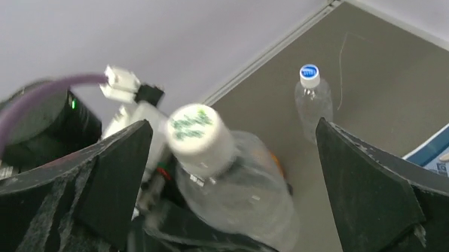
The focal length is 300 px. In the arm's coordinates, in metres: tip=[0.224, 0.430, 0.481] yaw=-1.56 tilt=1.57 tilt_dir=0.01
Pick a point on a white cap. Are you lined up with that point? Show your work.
White cap: at (200, 140)
Going straight down, the gripper lands at: (251, 158)
Gap right in the image ≈ -0.015 m
Gap up in the image ≈ -0.010 m, after correcting for the viewing angle (in raw pixels, the point is above the landing spot)
Image right, in the arm's axes = (cos(yaw), sin(yaw)) = (cos(-1.56), sin(-1.56)) = (0.011, -1.000)
Image up, in the arm's axes = (-sin(yaw), cos(yaw)) = (1.000, 0.011)
Move = gap right × image right + gap up × image up = -0.015 × (0.011, -1.000) + (-0.010) × (1.000, 0.011) = (-0.010, 0.015) m
Goal = tip + move = (0.224, 0.430) + (-0.010, 0.015) = (0.214, 0.445) m
Distance to move = √((-0.010)² + 0.015²) = 0.018 m
Lined up (within 0.02 m)? 0.018 < 0.02, so yes
